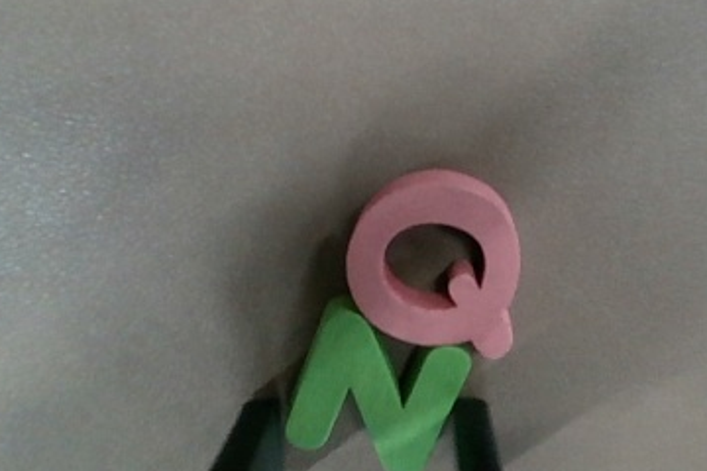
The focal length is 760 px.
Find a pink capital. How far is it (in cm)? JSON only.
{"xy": [425, 199], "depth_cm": 14.0}
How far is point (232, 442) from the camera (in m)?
0.138
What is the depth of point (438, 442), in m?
0.161
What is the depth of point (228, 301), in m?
0.151
